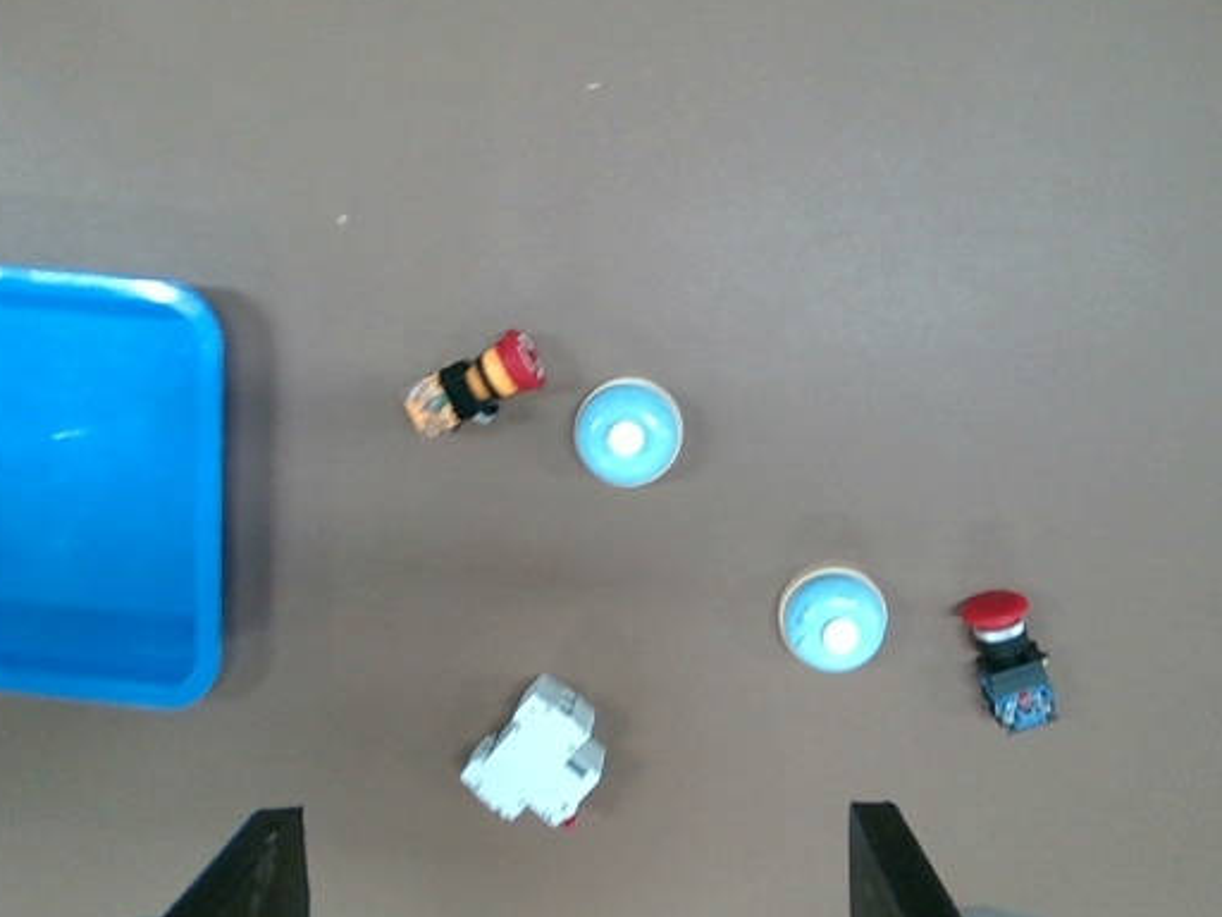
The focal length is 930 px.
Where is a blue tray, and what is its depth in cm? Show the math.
Location: (46, 404)
Edge pixels: (46, 273), (46, 693)
Size in pixels = 693 - 273 = 420 px
Actual size ≈ 26.0 cm
Distance from the camera = focal length · actual size / size in pixels = 930 · 26.0 / 420 = 57.6 cm
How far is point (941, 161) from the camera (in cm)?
51.8
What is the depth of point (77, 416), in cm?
57.7
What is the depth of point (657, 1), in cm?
51.4
